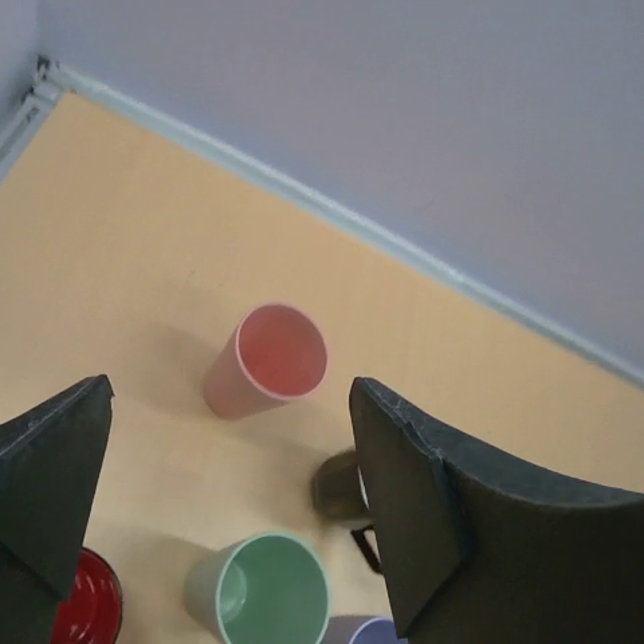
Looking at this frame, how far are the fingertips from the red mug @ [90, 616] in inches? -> approximately 11 inches
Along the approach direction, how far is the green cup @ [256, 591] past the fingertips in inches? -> approximately 1 inch
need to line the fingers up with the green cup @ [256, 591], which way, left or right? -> right
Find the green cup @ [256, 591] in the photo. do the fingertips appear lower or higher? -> higher
